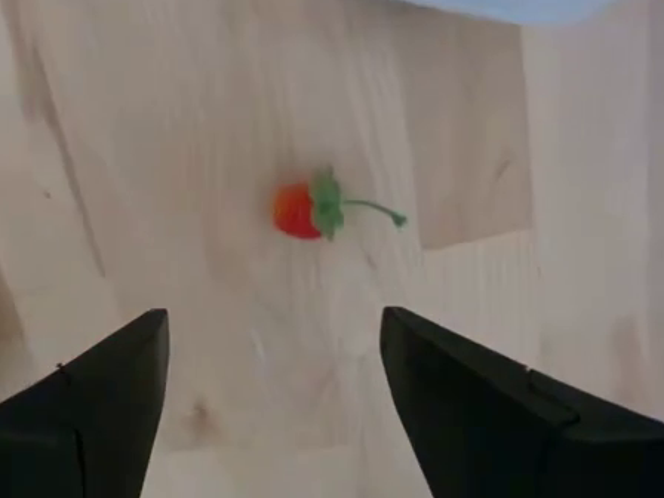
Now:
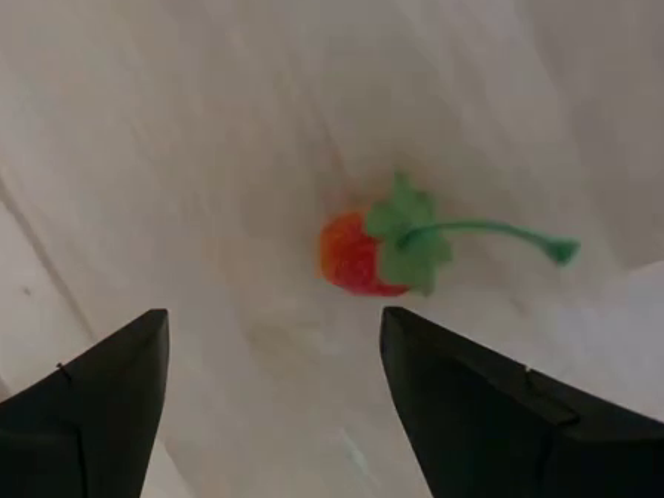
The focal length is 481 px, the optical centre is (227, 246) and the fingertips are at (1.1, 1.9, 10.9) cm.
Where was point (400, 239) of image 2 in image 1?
[322, 205]
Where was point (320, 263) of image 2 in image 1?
[273, 209]
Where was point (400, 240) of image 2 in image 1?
[322, 206]
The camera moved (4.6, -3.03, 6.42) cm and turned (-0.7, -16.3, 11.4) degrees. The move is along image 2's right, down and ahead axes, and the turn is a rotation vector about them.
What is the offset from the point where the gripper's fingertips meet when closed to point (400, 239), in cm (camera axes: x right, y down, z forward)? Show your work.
Match in image 1: (322, 205)
Lens distortion: small
Corrected for the turn = (322, 205) rotated by (0.7, 16.3, -11.4) degrees = (464, 160)
Shift in y = 160 - 239 = -79 px
Pixels from centre = 160 - 246 = -86 px
Depth = (focal length * move down - pixels from centre * move ahead) / shift = (481 * (-3.03) - (-86) * 6.42) / (-79) = (-1457.43 - (-552.12)) / (-79) = -905.31 / (-79) = 11.5 cm
Right of the camera = (x - centre x) * depth / focal length = (400 - 227) * 11.5 / 481 = 4.1 cm
Down from the camera = (y - centre y) * depth / focal length = (239 - 246) * 11.5 / 481 = -0.2 cm
From the fingertips = (right, down, depth) - fingertips = (4.1, -0.2, 11.5) - (1.1, 1.9, 10.9) = (3.0, -2.1, 0.6) cm
If I closed now, would that point be between the fingertips? maybe
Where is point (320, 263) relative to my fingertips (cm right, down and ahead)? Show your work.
Match in image 1: (273, 209)
Lens distortion: small
Corrected for the turn = (273, 209) rotated by (0.7, 16.3, -11.4) degrees = (408, 177)
Shift in x = 408 - 320 = 88 px
Pixels from centre = 408 - 227 = 181 px
Depth = (focal length * move right - pixels from centre * move ahead) / shift = (481 * 4.6 - 181 * 6.42) / 88 = (2212.6 - 1162.02) / 88 = 1050.58 / 88 = 11.9 cm
Right of the camera = (x - centre x) * depth / focal length = (320 - 227) * 11.9 / 481 = 2.3 cm
Down from the camera = (y - centre y) * depth / focal length = (263 - 246) * 11.9 / 481 = 0.4 cm
From the fingertips = (right, down, depth) - fingertips = (2.3, 0.4, 11.9) - (1.1, 1.9, 10.9) = (1.2, -1.5, 1.0) cm
If I closed now, would that point be between the fingertips? maybe
